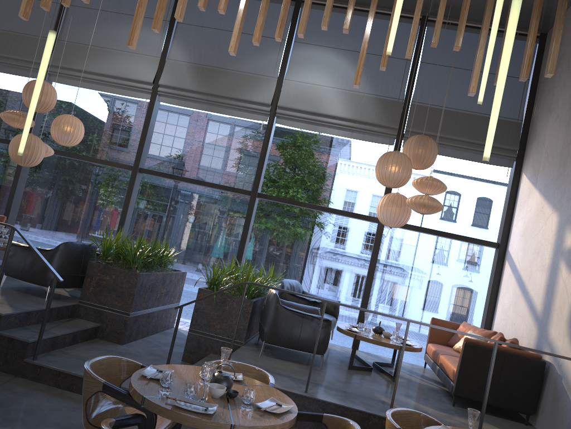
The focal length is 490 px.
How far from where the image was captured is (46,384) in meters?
4.73

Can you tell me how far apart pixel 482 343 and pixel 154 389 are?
3620 millimetres

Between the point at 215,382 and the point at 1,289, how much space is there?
4.12m

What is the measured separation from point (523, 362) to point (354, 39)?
5.42 metres

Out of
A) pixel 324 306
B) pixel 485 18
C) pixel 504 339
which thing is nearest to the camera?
pixel 324 306

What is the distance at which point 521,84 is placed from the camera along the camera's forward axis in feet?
25.0

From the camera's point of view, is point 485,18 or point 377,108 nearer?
point 485,18

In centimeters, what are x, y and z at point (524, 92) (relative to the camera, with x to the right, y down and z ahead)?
(367, -187, 760)

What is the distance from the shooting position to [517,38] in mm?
7704

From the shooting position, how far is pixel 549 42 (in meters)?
7.43

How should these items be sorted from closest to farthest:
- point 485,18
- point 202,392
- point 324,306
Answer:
point 202,392 < point 324,306 < point 485,18

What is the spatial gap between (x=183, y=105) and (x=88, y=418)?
239 inches

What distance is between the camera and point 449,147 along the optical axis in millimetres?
7636

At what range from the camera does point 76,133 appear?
24.1 ft

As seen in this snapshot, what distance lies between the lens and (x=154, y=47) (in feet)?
27.7

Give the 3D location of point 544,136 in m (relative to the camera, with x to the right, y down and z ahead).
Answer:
(3.54, -1.07, 6.77)

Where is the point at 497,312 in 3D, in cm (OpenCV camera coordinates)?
(307, 142, 717)

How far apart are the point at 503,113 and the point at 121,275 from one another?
6.03 meters

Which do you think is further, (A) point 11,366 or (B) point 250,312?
(B) point 250,312

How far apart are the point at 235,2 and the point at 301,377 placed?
6.30 meters

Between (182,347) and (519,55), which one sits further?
(519,55)

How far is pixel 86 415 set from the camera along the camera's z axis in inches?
121

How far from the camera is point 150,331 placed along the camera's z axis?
22.7ft
